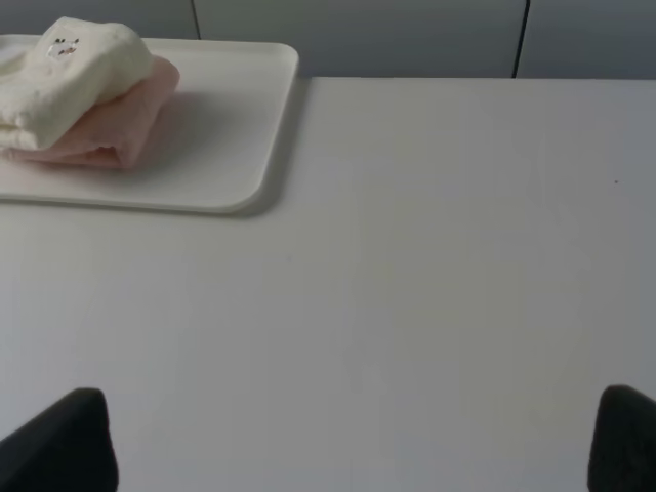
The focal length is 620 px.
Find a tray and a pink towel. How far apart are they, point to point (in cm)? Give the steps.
Tray: at (227, 154), depth ≈ 58.8 cm
Pink towel: at (114, 134), depth ≈ 55.4 cm
Difference in the image plane ≈ 9.4 cm
Depth difference = 58.8 - 55.4 = 3.4 cm
Distance = sqrt(difference in the image plane^2 + depth difference^2) = sqrt(9.4^2 + 3.4^2) = 10.0 cm
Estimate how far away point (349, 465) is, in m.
0.38
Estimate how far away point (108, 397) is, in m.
0.41
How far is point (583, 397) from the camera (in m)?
0.41
